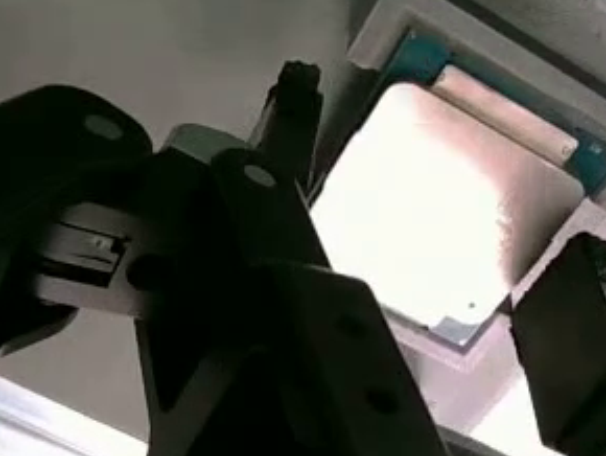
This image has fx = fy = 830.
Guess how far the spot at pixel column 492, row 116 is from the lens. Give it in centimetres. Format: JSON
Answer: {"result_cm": 14.7}
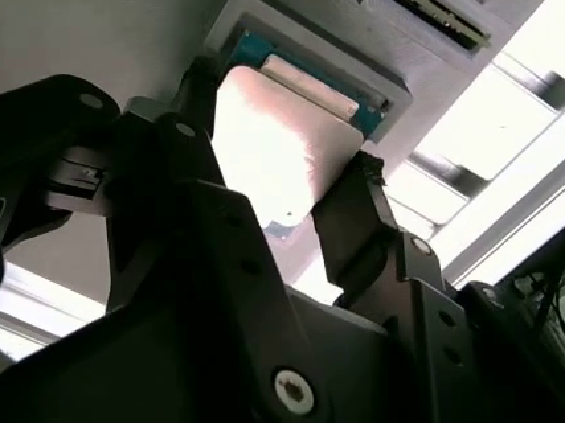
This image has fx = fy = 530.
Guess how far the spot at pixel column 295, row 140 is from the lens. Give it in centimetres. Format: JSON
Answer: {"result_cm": 14.3}
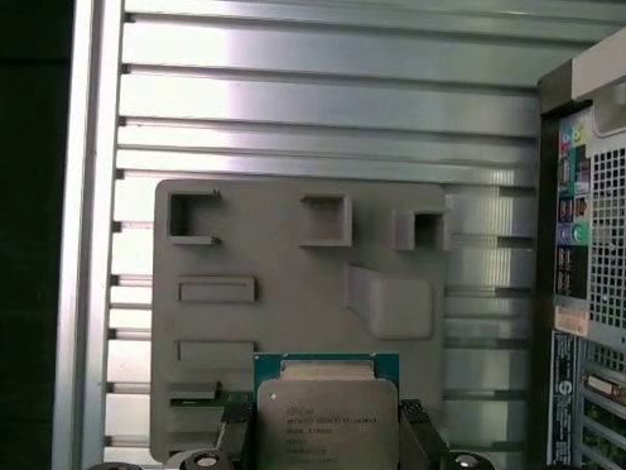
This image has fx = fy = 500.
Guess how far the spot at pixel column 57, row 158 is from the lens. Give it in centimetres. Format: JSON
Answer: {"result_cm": 116.6}
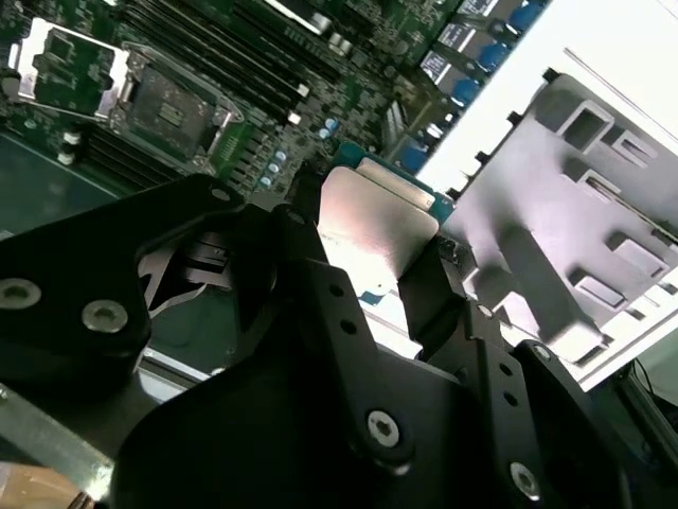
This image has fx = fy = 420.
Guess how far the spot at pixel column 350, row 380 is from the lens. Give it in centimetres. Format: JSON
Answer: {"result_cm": 6.7}
